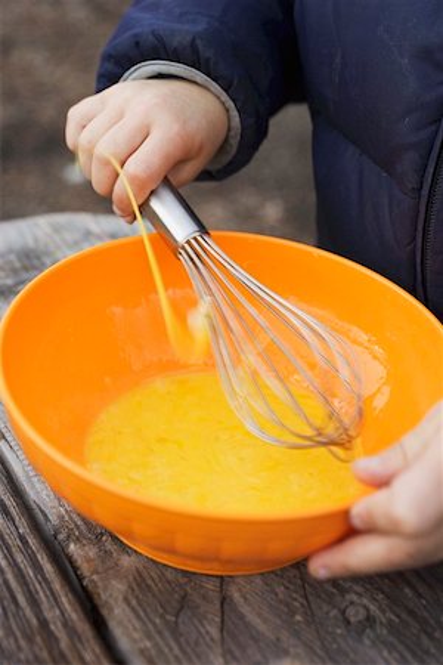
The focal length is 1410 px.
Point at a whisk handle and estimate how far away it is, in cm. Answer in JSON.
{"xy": [172, 216], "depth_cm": 70.3}
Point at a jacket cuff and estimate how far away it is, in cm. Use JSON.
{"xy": [210, 86], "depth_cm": 81.7}
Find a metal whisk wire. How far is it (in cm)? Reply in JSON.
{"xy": [263, 342], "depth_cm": 76.1}
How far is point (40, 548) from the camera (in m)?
0.637
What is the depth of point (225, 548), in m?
0.579
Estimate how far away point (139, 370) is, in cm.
74.6
